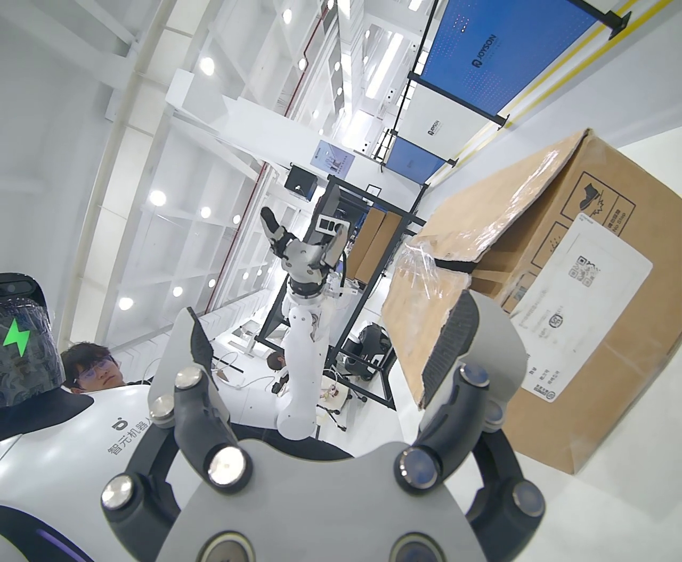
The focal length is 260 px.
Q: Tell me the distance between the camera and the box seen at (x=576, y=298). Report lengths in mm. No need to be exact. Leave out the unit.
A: 181
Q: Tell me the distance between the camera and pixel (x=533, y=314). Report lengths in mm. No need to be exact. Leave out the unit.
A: 187
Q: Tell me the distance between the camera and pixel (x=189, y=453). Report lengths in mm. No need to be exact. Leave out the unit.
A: 62
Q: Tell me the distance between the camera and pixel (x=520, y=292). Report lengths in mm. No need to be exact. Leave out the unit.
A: 185
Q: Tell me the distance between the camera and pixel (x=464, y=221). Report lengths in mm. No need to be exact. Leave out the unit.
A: 289
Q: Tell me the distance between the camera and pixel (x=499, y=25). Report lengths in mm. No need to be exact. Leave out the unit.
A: 1735
